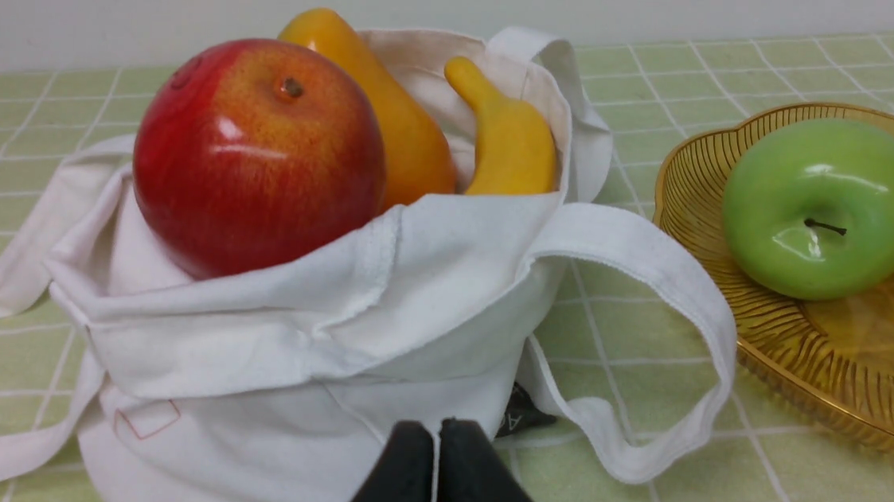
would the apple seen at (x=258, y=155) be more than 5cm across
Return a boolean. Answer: true
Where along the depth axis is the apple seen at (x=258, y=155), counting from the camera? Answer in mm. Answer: It's roughly 199mm from the lens.
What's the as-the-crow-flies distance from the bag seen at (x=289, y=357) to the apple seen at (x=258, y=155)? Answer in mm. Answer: roughly 58mm
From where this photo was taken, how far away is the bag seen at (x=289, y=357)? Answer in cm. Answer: Approximately 20.9cm.
